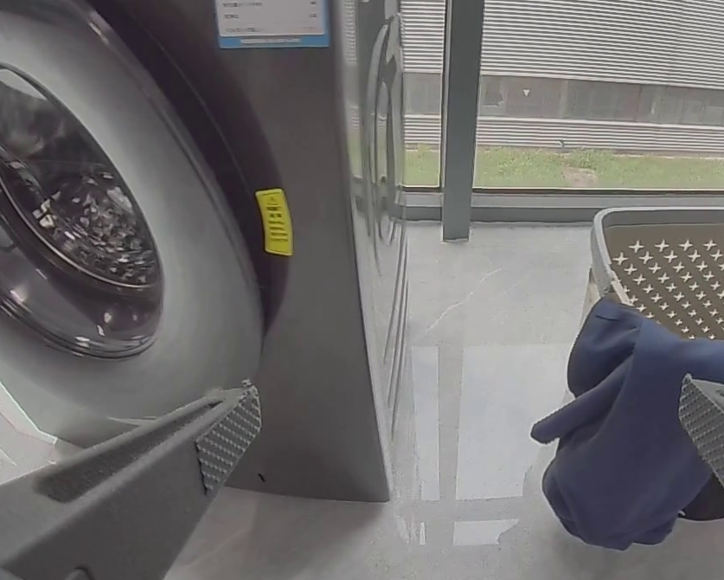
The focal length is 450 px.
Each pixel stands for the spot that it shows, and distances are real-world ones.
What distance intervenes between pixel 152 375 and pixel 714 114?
1320 millimetres

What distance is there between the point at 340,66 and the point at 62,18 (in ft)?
0.539

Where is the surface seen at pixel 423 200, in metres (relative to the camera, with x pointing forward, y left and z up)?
(1.131, -0.153, 0.225)

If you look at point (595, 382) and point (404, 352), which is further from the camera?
point (404, 352)

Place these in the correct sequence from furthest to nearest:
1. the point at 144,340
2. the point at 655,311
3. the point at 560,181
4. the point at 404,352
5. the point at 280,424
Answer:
the point at 560,181
the point at 404,352
the point at 655,311
the point at 280,424
the point at 144,340

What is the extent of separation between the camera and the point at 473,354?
0.820m

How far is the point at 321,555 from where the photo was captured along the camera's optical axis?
593mm

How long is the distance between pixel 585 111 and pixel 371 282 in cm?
89.0

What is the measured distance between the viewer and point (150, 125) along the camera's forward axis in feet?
0.774

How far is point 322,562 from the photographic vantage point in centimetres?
58.6

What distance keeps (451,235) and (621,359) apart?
715 millimetres

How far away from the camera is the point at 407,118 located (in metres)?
1.013

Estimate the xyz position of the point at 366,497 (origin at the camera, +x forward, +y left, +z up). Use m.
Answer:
(0.622, 0.002, -0.284)

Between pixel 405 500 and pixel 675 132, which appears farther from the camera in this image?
pixel 675 132

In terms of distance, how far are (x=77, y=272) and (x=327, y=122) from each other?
16.16 inches

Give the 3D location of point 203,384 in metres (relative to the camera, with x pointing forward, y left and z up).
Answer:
(0.398, 0.136, -0.084)

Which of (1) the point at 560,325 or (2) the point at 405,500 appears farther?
(1) the point at 560,325

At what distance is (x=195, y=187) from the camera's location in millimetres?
255

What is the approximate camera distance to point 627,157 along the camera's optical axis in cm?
102.6

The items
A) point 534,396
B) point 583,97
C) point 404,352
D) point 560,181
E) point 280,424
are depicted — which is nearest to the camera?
point 280,424

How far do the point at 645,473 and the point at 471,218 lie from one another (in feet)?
2.675

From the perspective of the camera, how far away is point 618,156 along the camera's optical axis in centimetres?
102.7

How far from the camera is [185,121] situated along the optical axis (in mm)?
239
